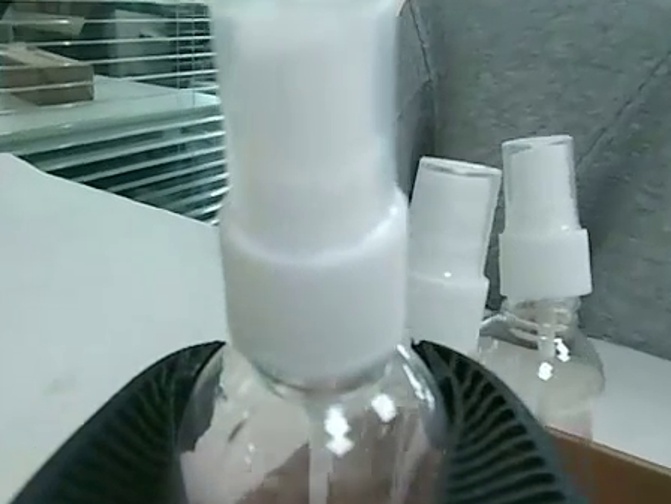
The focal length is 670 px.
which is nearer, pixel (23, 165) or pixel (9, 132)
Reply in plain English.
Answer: The nearer one is pixel (23, 165).
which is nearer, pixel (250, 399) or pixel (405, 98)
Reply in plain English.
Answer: The nearer one is pixel (250, 399).
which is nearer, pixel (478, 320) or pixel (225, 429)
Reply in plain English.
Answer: The nearer one is pixel (225, 429).
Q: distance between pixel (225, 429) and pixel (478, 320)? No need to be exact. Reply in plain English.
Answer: Approximately 7 cm.
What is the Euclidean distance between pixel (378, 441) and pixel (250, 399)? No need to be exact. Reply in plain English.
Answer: Around 2 cm.
